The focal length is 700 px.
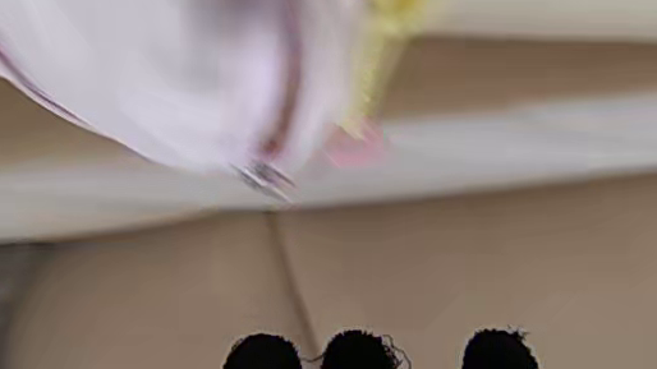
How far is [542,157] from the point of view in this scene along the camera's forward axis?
454 mm

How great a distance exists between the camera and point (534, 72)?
46.0 centimetres

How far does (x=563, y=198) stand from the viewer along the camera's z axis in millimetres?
469

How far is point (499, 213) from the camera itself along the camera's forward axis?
1.526 ft

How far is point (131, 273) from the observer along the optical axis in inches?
17.89

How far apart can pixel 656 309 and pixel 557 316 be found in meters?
0.07

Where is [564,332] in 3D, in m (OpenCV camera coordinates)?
(0.160, 0.100, 0.459)

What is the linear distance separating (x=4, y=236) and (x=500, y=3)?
0.33 metres

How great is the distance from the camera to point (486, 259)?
461 mm

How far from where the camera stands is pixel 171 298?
44.8cm

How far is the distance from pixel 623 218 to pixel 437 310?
0.483ft

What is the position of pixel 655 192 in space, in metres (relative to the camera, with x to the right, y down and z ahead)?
(0.231, 0.005, 0.472)

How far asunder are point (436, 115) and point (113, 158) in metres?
0.21

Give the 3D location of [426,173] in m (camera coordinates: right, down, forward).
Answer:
(0.064, -0.008, 0.449)

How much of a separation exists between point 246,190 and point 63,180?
11.0 centimetres

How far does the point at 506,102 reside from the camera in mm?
457

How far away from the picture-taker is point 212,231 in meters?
0.46
